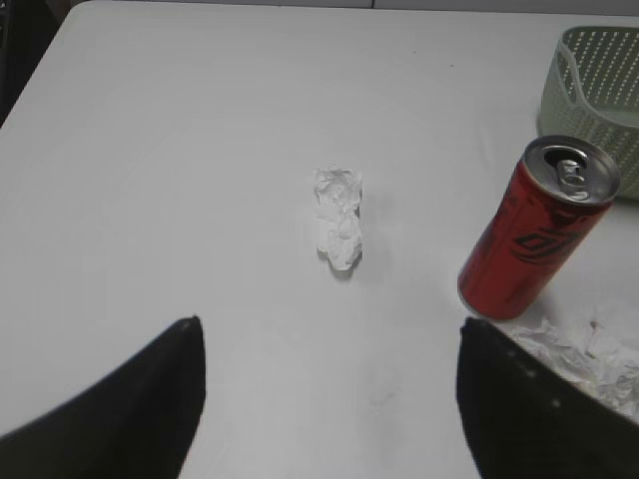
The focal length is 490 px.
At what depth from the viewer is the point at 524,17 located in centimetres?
64.9

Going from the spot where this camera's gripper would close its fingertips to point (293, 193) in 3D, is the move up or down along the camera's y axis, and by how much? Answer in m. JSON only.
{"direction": "up", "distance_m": 0.059}

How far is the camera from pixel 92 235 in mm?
409

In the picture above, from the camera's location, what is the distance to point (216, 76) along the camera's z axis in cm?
55.0

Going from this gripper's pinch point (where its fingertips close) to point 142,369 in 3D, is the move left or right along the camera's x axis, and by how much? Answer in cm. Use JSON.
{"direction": "left", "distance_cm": 3.5}

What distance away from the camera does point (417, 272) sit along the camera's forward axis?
15.64 inches

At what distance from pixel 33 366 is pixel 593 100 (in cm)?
56.5

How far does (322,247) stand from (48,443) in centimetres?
32.7

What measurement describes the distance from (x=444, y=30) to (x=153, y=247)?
45.2 cm

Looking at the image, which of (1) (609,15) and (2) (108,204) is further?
(1) (609,15)

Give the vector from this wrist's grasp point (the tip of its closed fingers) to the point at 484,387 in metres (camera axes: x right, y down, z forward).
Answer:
(0.032, 0.002, -0.018)

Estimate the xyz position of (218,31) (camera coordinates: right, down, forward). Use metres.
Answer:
(-0.124, -0.235, 0.605)

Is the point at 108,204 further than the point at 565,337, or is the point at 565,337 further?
the point at 108,204

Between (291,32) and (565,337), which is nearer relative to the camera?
(565,337)

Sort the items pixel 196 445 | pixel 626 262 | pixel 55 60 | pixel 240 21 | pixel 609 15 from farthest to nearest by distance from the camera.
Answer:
pixel 609 15 → pixel 240 21 → pixel 55 60 → pixel 626 262 → pixel 196 445

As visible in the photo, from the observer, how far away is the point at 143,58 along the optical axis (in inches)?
22.24

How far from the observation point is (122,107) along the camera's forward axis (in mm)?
511

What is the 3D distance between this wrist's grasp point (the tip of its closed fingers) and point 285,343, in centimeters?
24.3

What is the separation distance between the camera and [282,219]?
427 millimetres

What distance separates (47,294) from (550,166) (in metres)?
0.360

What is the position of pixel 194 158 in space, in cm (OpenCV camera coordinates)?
(-12.0, -6.2, 46.9)

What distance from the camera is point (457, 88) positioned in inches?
21.70

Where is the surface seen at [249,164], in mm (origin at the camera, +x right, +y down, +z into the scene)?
(-67, -56, 467)

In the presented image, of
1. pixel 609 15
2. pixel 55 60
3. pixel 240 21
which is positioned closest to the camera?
pixel 55 60

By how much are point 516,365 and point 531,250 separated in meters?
0.231

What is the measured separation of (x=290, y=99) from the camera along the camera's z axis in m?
0.530

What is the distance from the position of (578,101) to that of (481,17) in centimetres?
29.4
